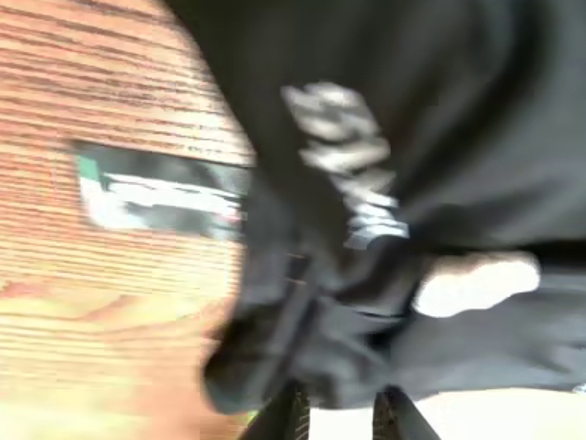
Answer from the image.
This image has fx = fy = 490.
How big is the dark label along its longest side (centimeters)? Just the number. 4.3
Of the worktop and the dark label, which one is farther from the camera? dark label
How far is the dark label at (157, 191) to the black shirt at (537, 82) (centimeters)? Just the number. 10.0
